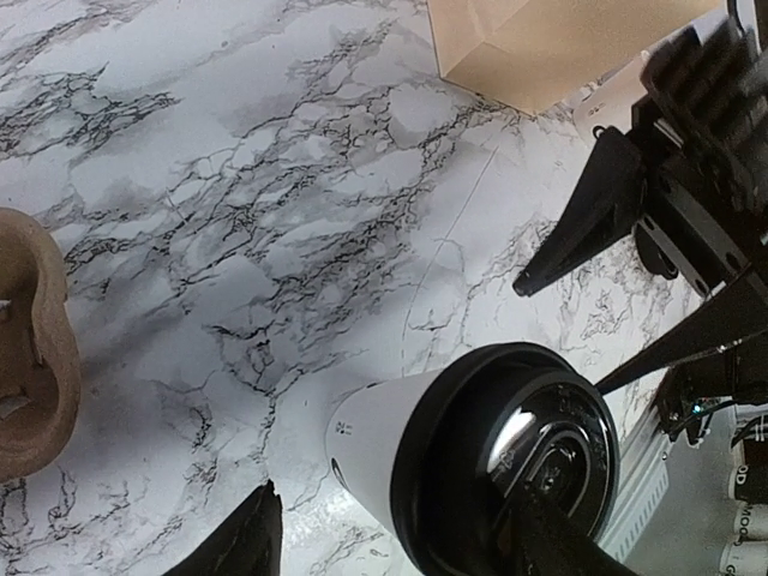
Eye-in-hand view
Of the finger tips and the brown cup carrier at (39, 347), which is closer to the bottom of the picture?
the finger tips
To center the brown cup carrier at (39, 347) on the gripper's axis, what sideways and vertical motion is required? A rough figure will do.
left by 133 mm; up by 24 mm
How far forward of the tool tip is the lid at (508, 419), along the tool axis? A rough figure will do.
14 mm
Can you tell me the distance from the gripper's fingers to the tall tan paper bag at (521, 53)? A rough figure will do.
312 mm
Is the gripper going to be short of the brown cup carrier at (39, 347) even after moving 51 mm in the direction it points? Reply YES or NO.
NO
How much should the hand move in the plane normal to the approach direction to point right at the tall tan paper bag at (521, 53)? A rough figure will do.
right by 98 mm; up by 148 mm
